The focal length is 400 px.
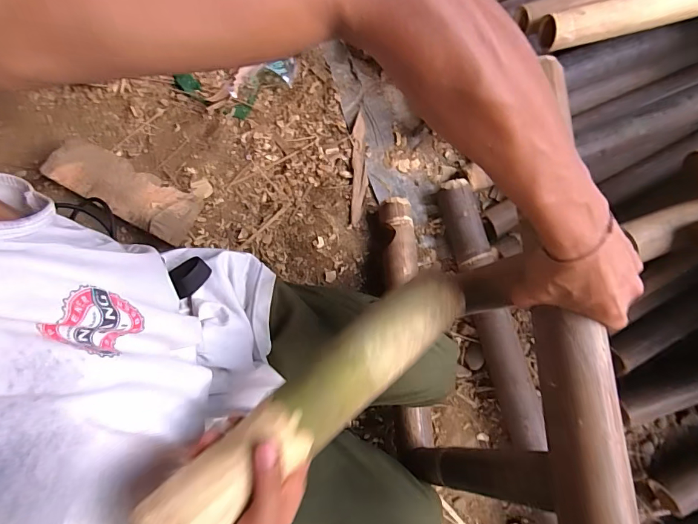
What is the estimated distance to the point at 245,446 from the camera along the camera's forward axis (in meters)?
0.324

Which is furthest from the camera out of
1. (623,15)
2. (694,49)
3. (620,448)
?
(694,49)

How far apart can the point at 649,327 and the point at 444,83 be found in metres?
0.712

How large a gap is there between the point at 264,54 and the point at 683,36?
3.033 ft

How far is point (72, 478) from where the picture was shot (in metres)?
0.304

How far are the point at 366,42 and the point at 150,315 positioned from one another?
26.2cm

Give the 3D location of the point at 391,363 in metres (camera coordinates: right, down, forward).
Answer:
(0.041, 0.099, 0.390)

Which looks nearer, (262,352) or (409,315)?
(409,315)

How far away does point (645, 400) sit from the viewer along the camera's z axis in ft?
2.274

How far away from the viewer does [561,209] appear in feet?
0.913

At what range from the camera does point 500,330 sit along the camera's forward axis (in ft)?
2.343

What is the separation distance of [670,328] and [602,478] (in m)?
0.521

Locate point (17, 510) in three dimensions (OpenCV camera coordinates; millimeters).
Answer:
(-198, 149, 240)

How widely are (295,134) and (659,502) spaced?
96.3cm

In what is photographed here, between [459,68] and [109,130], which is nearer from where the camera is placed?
[459,68]

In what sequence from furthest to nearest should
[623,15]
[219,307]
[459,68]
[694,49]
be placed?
[694,49], [623,15], [219,307], [459,68]

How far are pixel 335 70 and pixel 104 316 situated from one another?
0.748 meters

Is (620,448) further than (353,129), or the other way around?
(353,129)

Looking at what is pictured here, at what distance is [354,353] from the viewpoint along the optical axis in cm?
37.8

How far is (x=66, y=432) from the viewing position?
28.1cm

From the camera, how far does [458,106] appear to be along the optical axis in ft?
0.761

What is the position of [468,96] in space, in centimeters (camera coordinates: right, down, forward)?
(6.6, -9.2, 22.3)

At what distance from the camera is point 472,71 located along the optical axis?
213mm
